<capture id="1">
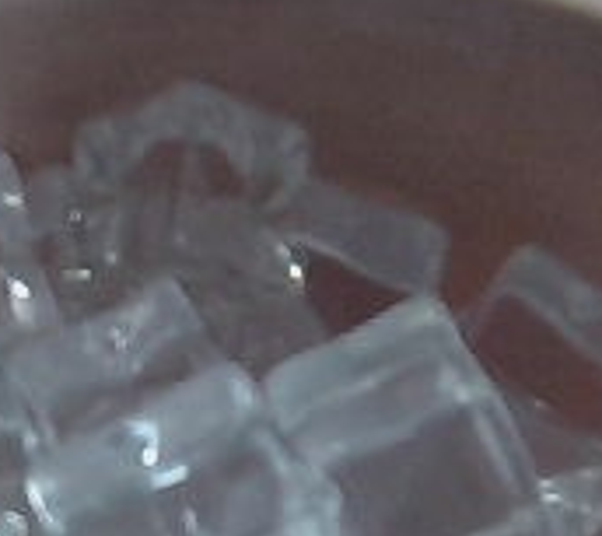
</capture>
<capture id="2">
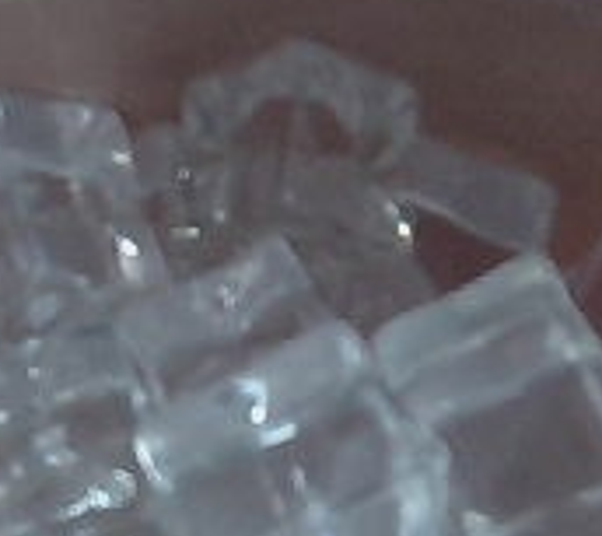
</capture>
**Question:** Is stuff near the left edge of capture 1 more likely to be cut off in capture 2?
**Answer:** no

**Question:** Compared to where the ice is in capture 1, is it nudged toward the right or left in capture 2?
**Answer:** right

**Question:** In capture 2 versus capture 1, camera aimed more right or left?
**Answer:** left

